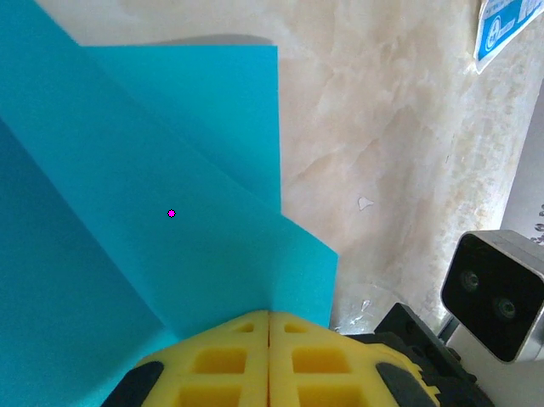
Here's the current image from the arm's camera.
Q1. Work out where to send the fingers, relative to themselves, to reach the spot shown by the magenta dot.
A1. left: 23 mm; up: 36 mm; back: 0 mm

